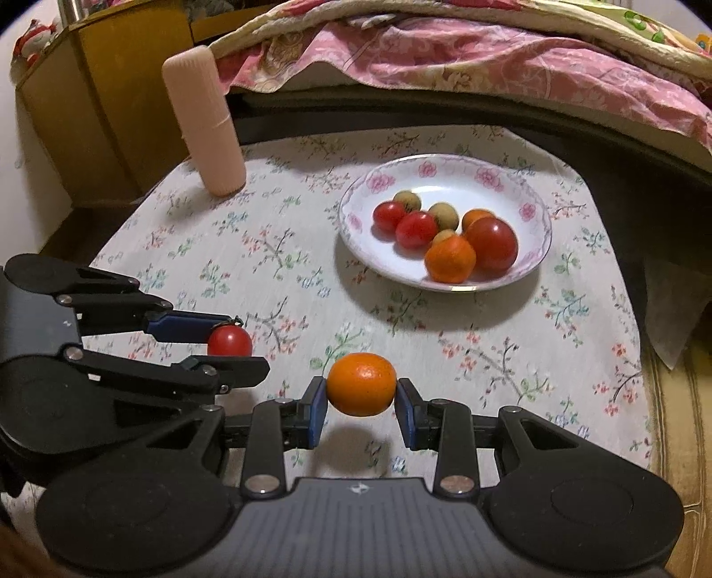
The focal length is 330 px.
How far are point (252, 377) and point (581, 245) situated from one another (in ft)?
1.013

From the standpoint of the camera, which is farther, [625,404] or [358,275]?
[358,275]

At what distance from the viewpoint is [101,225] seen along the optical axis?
794 millimetres

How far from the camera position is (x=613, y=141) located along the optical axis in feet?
0.969

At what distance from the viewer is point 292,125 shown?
40.6 centimetres

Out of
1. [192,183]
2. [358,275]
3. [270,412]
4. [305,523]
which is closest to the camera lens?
[305,523]

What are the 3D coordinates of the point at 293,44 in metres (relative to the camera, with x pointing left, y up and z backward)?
(0.088, 0.353, -0.333)

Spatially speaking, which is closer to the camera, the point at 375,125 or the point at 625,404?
the point at 625,404

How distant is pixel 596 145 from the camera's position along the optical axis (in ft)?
1.019

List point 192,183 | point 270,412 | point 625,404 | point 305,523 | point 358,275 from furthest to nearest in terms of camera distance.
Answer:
point 192,183, point 358,275, point 625,404, point 270,412, point 305,523

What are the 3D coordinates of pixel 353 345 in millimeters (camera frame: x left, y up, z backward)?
(3, -27, -241)

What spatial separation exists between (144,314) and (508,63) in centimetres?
42.3

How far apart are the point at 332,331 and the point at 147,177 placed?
779mm

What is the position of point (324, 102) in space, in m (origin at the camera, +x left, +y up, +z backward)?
(0.047, 0.285, -0.395)

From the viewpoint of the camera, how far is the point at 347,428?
0.204 metres

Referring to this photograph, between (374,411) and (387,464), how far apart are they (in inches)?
2.86

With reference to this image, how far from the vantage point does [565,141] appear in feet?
1.054

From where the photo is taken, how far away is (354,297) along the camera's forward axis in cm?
26.6

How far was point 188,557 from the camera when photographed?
0.112 feet

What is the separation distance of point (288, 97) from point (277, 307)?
0.328 meters

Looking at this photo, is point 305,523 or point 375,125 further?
point 375,125

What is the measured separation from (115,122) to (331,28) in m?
0.592

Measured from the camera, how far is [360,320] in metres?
0.253
